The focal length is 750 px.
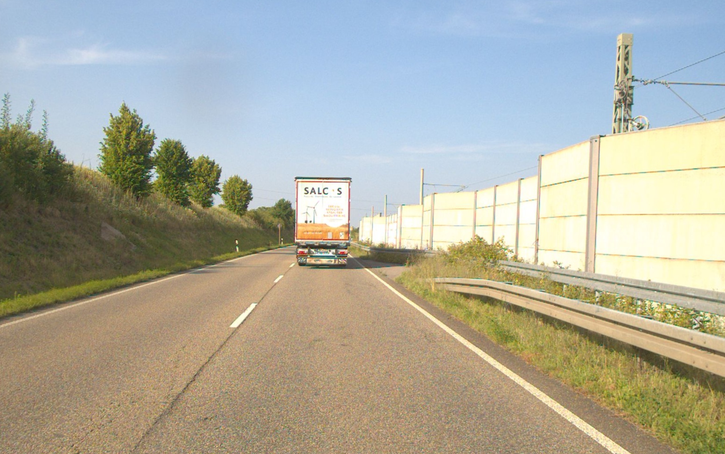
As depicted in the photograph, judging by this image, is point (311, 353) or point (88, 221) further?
point (88, 221)

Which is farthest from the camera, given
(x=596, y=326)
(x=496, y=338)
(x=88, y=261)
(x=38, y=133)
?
(x=38, y=133)

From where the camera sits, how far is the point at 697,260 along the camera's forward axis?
1774cm

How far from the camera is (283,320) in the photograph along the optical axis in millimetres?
13518

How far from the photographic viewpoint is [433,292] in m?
18.3

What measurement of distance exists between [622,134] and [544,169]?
5.52 m

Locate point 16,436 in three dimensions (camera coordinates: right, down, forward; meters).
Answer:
(-2.58, 1.48, 5.52)

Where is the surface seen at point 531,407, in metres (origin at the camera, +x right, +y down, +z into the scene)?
(1.53, 1.56, 6.88)

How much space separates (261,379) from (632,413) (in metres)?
3.74

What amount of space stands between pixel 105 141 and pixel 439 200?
2368cm

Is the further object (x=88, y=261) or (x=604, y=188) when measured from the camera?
(x=88, y=261)

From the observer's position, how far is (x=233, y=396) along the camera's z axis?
7.24 meters

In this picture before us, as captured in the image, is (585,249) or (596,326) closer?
(596,326)

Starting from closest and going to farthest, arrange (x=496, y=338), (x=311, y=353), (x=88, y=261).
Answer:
1. (x=311, y=353)
2. (x=496, y=338)
3. (x=88, y=261)

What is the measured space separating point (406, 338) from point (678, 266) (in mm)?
9654

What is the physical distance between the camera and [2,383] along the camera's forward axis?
7379 mm

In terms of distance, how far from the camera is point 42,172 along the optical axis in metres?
30.0

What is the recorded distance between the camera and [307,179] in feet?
111

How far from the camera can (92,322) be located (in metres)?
12.6

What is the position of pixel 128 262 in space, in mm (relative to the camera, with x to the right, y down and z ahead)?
(-10095, 1470, 32174)

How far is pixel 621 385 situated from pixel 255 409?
3676 mm

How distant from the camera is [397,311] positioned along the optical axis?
15.5 meters

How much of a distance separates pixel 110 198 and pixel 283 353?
35.1 metres
